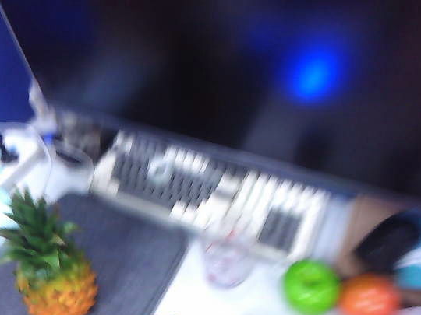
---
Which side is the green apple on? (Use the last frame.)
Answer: right
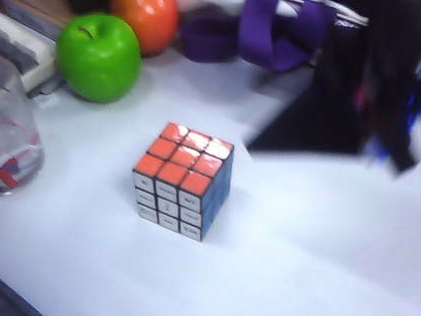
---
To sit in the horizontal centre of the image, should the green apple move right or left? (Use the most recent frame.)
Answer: right
